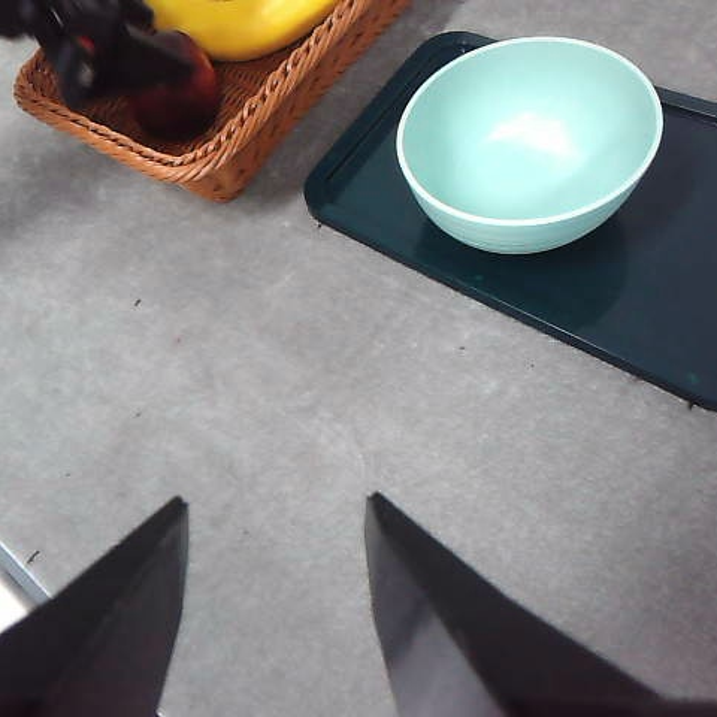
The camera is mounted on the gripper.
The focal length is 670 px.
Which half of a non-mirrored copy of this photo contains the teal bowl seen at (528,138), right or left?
right
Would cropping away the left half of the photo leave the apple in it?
no
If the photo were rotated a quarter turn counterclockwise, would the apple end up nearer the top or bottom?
bottom
